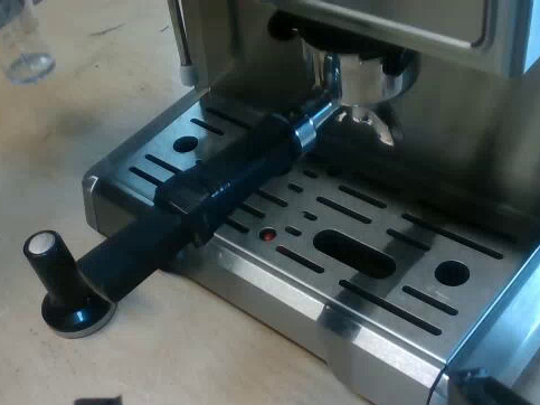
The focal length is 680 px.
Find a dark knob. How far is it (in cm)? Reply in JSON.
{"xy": [74, 310], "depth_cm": 46.4}
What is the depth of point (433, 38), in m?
0.22
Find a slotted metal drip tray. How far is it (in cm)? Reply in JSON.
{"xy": [337, 256], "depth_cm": 41.9}
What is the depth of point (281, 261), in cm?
40.9
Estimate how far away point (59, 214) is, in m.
0.55
